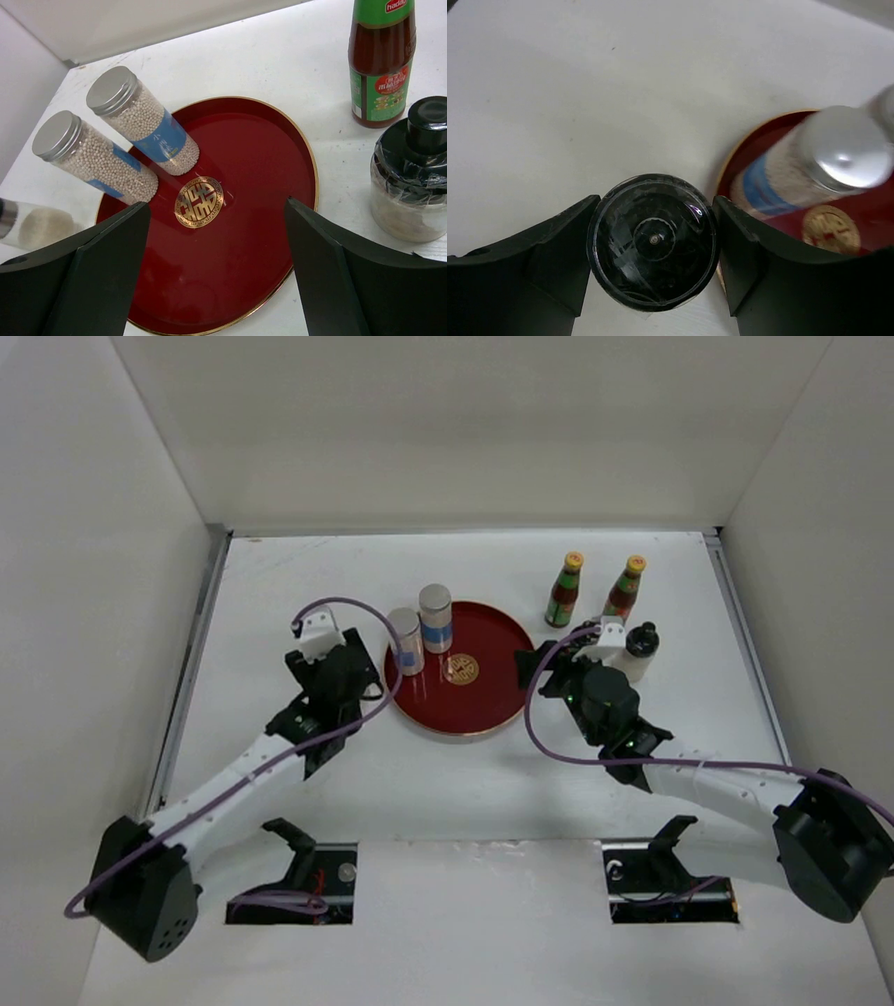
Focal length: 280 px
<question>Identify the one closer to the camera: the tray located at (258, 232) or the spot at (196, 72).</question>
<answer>tray located at (258, 232)</answer>
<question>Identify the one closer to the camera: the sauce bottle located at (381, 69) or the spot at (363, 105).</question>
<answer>sauce bottle located at (381, 69)</answer>
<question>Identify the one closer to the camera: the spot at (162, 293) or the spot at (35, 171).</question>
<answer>spot at (162, 293)</answer>
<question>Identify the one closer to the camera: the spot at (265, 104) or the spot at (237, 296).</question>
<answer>spot at (237, 296)</answer>
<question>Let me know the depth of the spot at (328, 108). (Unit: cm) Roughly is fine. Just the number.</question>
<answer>34</answer>
